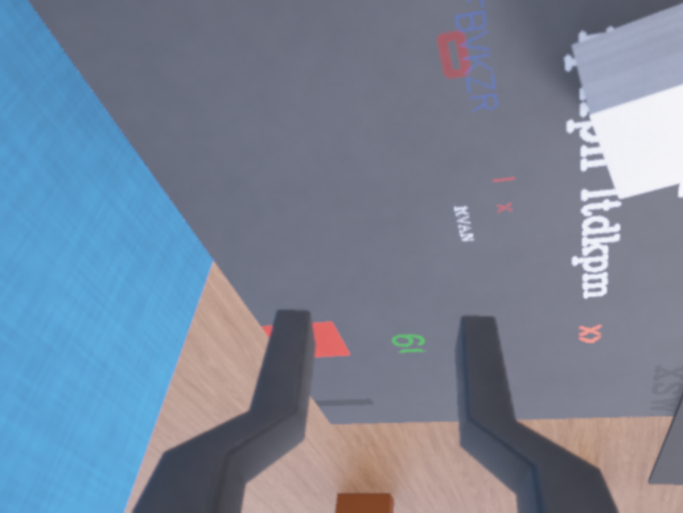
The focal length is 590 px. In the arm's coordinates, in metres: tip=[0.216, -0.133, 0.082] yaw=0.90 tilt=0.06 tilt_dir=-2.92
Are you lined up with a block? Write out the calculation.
Block: at (662, 101)
Going straight down, the gripper lands at: (405, 111)
Error right in the image ≈ 0.064 m
Error up in the image ≈ 0.033 m
Image right, in the arm's axes = (cos(yaw), sin(yaw)) = (cos(0.90), sin(0.90)) = (0.622, 0.783)
Image up, in the arm's axes = (-sin(yaw), cos(yaw)) = (-0.783, 0.622)
Move = error right × image right + error up × image up = 0.064 × (0.622, 0.783) + 0.033 × (-0.783, 0.622) = (0.014, 0.071) m
Goal = tip + move = (0.216, -0.133) + (0.014, 0.071) = (0.230, -0.062) m
Distance to move = √(0.014² + 0.071²) = 0.072 m
Lined up (within 0.02 m)? 0.072 ≥ 0.02, so no
